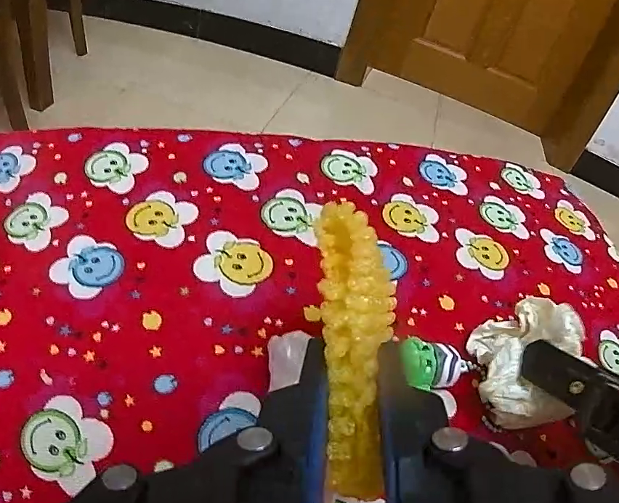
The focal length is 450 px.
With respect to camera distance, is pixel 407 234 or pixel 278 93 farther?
pixel 278 93

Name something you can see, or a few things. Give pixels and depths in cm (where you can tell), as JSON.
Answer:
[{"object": "clear plastic scrap", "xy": [288, 355]}, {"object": "yellow foam net", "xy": [354, 333]}, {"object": "table", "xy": [23, 333], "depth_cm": 16.6}]

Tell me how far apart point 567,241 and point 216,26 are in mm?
1627

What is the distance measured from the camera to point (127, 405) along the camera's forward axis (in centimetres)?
15.8

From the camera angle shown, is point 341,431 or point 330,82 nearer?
point 341,431

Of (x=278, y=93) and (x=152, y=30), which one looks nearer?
(x=278, y=93)

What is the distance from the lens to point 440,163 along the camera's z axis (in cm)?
30.9

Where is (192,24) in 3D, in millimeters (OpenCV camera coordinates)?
(-484, -886, 1559)

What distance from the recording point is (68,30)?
1500 mm

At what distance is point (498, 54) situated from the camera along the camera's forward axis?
1494 mm

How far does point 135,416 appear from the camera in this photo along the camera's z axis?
0.16 metres

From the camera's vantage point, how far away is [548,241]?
277 millimetres

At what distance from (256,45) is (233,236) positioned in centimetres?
155.2

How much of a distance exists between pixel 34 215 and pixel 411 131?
1.38m

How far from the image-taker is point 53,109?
1171 mm

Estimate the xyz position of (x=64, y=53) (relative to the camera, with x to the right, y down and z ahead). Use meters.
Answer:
(-0.942, -0.724, 1.376)

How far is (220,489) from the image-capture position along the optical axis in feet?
0.22

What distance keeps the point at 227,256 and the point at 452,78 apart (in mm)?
1674
